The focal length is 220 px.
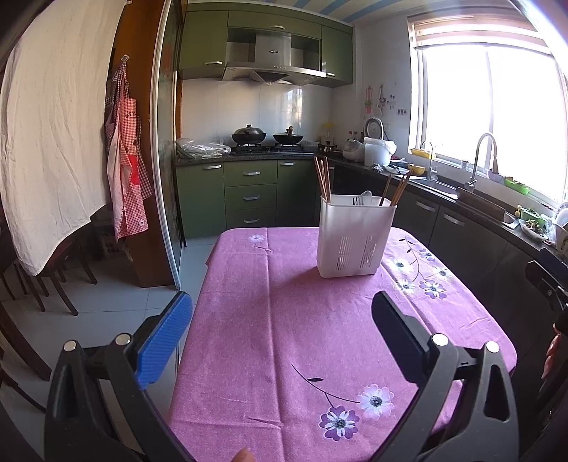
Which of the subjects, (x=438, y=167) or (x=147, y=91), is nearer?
(x=147, y=91)

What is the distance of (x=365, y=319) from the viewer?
1.078 ft

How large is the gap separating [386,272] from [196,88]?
2304 mm

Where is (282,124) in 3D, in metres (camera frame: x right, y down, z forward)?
(0.016, -1.203, 2.210)

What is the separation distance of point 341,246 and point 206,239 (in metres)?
1.762

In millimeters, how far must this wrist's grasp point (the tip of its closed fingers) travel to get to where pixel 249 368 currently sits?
191

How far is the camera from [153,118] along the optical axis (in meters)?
0.899

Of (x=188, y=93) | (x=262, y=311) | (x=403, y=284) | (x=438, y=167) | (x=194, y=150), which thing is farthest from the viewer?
(x=188, y=93)

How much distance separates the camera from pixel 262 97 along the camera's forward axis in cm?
201.7

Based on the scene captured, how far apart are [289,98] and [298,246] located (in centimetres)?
219.2

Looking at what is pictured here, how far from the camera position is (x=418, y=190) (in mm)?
963

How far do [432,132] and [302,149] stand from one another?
1315 mm

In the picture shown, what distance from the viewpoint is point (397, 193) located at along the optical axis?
1.191 ft

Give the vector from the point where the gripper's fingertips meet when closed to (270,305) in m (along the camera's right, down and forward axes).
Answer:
(-0.019, 0.089, 0.234)

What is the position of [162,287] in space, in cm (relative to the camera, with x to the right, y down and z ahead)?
(-85.3, 38.8, 137.5)

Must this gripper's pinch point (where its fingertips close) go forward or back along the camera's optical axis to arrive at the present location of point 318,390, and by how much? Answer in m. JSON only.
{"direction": "forward", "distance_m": 0.089}

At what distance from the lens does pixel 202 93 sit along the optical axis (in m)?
1.791

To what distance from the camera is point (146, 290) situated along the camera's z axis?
132.8 centimetres

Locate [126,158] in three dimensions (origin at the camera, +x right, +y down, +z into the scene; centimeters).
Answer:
(-81.4, -39.2, 88.6)

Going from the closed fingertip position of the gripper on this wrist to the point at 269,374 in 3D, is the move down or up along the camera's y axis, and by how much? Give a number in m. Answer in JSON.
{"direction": "down", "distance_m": 0.148}

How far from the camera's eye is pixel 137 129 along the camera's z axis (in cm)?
91.2

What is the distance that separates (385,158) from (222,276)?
1.449m

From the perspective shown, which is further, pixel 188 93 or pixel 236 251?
pixel 188 93

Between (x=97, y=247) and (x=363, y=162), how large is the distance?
2.520 metres

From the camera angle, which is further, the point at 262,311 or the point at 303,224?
the point at 303,224

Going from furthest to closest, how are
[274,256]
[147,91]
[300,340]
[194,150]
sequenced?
[194,150]
[147,91]
[274,256]
[300,340]

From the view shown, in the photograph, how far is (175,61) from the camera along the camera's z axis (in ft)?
4.176
